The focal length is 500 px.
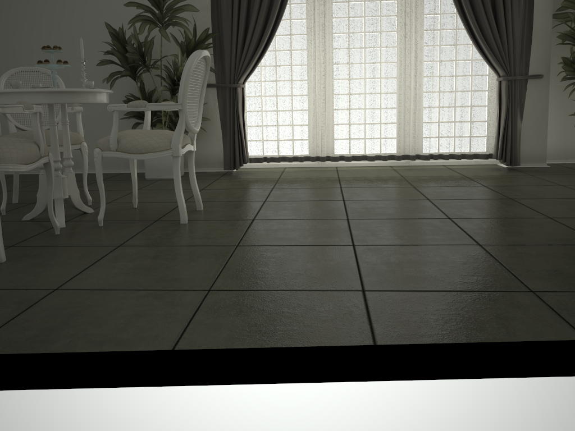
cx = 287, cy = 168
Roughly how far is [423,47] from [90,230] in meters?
3.84

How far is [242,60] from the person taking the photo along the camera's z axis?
5088mm

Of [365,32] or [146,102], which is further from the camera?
[365,32]

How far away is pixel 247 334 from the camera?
4.99 ft

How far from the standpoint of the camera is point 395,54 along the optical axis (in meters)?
5.26

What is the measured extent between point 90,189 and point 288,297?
321 cm

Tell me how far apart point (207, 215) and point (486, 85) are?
3.44 meters

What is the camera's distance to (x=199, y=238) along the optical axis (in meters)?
2.67

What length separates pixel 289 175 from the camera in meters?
5.09

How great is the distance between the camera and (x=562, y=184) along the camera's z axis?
4.12 m

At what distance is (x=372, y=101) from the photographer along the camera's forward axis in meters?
5.24

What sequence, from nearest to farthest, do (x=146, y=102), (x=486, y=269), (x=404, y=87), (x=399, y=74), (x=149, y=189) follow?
(x=486, y=269)
(x=146, y=102)
(x=149, y=189)
(x=399, y=74)
(x=404, y=87)

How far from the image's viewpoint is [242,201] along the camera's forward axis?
12.2 ft

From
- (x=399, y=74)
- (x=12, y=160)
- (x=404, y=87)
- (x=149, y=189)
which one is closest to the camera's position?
(x=12, y=160)

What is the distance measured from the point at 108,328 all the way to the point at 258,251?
3.04 ft

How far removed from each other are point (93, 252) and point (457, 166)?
4.15 meters

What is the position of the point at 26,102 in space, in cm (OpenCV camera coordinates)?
(-130, -33, 246)

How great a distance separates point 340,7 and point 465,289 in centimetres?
396

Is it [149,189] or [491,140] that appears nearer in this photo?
[149,189]

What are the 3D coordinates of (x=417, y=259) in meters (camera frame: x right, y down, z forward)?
(0.58, 0.41, 2.22)

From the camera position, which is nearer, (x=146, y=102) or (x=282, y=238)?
(x=282, y=238)

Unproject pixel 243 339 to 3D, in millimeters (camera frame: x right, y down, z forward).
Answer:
(-132, 514, 1489)

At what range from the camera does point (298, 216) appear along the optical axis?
10.4ft
